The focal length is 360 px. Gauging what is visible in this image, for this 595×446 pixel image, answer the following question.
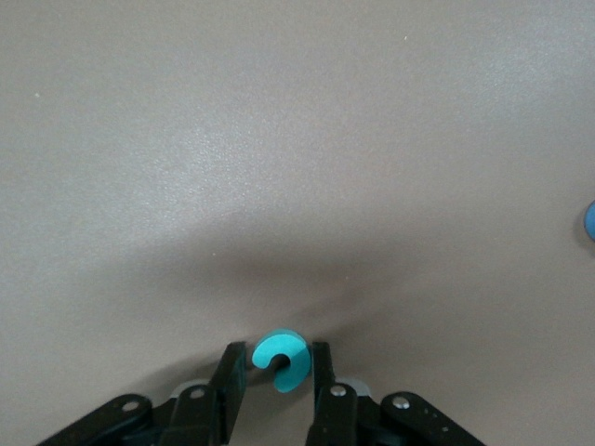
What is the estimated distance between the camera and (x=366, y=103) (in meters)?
0.163

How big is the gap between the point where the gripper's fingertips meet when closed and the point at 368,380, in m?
0.043

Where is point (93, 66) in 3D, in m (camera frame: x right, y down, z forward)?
(-0.086, -0.067, 0.149)

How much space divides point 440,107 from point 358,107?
0.129 feet

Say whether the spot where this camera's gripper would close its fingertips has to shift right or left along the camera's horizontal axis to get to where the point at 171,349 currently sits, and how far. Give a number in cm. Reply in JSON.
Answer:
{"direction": "left", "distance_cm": 4.5}

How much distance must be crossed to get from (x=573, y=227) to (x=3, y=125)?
26.1 cm

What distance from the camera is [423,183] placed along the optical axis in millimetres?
167

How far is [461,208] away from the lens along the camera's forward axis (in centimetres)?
17.0

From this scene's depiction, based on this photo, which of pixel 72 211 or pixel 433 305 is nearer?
pixel 72 211

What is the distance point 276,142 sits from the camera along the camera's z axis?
0.520 ft

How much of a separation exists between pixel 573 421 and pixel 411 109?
0.571 ft

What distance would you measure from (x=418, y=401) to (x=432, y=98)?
0.130m

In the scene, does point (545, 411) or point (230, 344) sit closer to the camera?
point (230, 344)

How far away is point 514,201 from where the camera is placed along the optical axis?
0.173 metres

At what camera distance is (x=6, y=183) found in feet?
0.478

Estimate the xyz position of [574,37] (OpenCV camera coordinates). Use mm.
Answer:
(134, -93, 175)

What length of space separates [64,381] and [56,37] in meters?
0.143

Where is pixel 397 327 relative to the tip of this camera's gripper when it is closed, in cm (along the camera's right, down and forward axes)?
(5.5, -1.6, 0.3)

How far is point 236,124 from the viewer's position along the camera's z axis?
156 mm

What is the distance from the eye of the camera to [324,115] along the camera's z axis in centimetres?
16.1

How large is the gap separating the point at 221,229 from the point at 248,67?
0.072 m

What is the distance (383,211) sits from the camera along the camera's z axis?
0.165 m

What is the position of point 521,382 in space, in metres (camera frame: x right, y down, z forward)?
(0.108, 0.076, 0.175)

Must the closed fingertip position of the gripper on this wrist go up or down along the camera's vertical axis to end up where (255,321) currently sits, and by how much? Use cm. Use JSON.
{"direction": "up", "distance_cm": 2.1}
